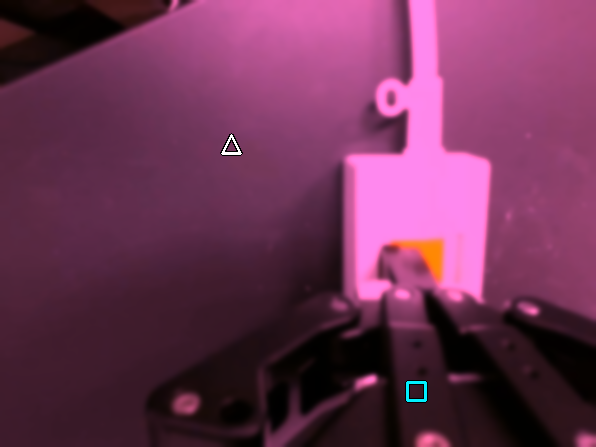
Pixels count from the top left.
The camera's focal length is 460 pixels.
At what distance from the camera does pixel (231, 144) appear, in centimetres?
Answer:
It's roughly 19.7 cm from the lens.
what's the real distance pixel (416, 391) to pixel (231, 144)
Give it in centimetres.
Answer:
14.1 cm
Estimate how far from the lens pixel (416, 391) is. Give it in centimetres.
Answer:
The depth is 8.1 cm.
